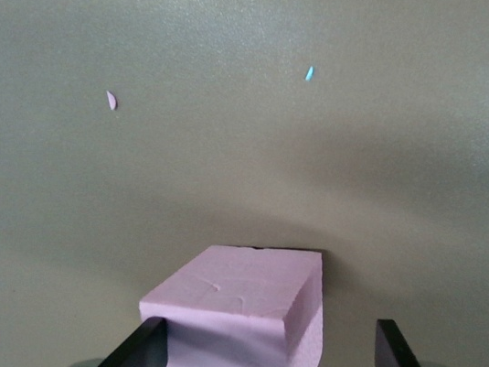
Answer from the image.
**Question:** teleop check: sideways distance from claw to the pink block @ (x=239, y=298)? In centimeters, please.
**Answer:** left: 1.2

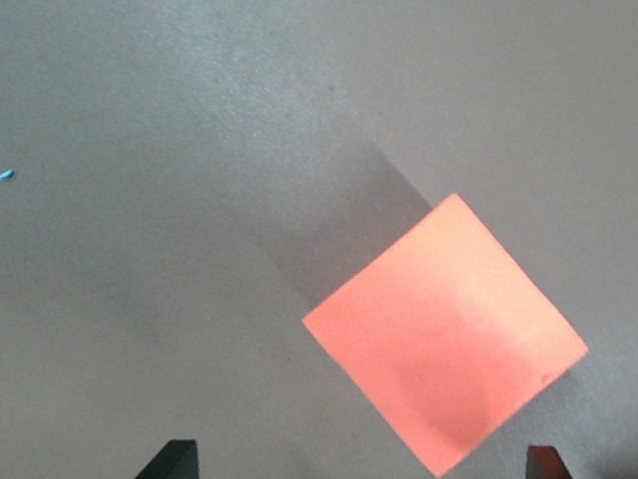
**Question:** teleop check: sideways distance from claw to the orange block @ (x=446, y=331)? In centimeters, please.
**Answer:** right: 2.5

